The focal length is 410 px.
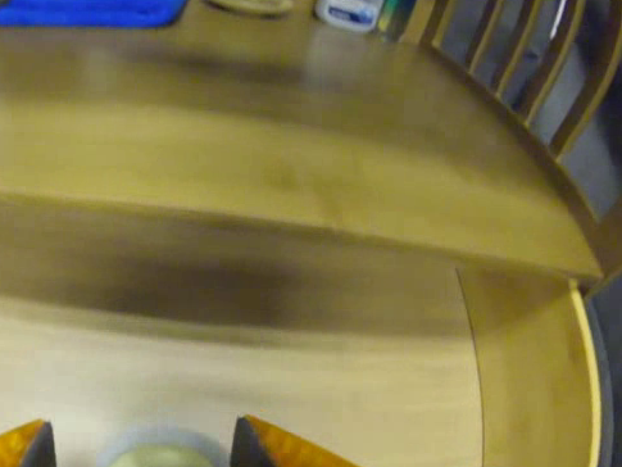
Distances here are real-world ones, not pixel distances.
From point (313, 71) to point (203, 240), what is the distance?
156 millimetres

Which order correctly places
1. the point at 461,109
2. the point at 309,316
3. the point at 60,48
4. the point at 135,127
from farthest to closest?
the point at 461,109
the point at 309,316
the point at 60,48
the point at 135,127

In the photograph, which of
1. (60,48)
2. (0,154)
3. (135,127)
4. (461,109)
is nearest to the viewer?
(0,154)

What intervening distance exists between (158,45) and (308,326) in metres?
0.228

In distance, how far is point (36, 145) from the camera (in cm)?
13.1

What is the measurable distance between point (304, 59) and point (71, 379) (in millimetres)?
279

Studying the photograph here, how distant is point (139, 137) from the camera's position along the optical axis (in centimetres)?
15.1

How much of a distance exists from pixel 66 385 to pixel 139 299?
78 mm

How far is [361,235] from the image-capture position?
0.156m

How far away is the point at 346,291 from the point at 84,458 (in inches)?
8.42

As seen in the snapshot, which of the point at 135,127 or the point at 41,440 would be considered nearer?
the point at 41,440

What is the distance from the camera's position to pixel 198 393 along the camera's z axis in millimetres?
211

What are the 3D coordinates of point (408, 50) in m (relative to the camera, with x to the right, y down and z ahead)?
(0.125, -0.217, 0.394)

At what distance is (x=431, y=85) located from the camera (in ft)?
1.064

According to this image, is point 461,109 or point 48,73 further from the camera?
point 461,109

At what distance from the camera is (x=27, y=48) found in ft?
0.617

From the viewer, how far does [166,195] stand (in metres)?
0.134

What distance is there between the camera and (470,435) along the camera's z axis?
25.7 centimetres

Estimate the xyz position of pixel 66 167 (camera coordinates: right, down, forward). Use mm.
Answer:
(-85, -29, 128)

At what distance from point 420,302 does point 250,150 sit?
0.216 meters

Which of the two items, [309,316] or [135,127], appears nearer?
[135,127]

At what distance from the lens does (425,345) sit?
11.57 inches

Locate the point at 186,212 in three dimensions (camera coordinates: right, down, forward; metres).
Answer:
(-0.041, -0.008, 0.134)
